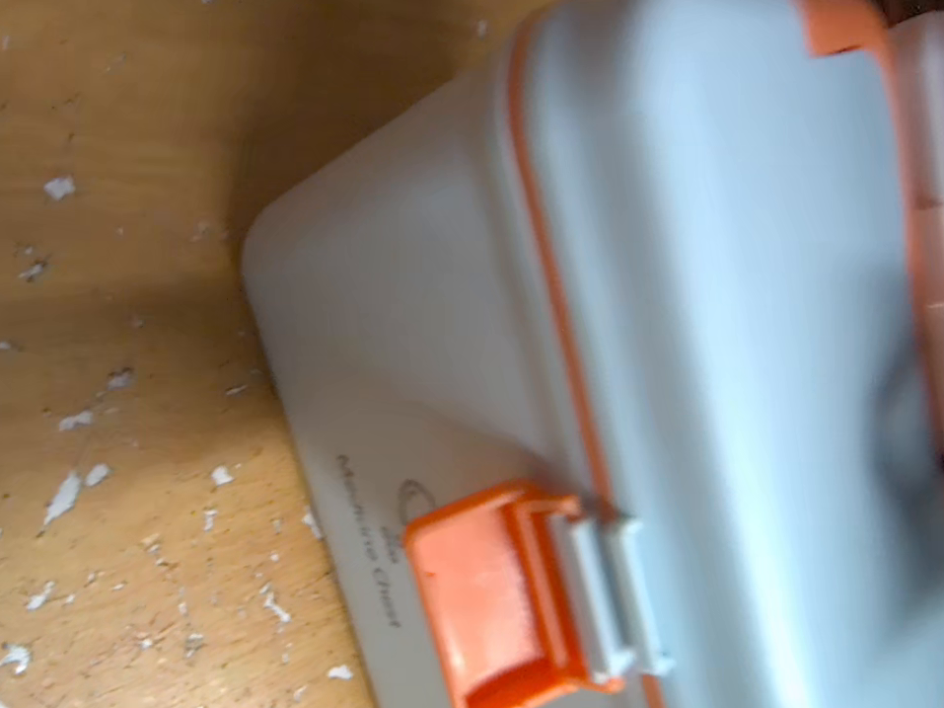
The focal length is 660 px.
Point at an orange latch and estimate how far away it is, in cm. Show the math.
Position in the image: (492, 582)
Edge pixels: (482, 492), (544, 702)
Span in pixels = √((544 - 482)² + (702 - 492)²) = 219 px
True span ≈ 4.6 cm
Depth = focal length · true span / span in pixels = 660 · 4.6 / 219 = 13.9 cm
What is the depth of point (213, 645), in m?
0.210
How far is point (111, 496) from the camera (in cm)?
19.3
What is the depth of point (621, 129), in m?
0.113
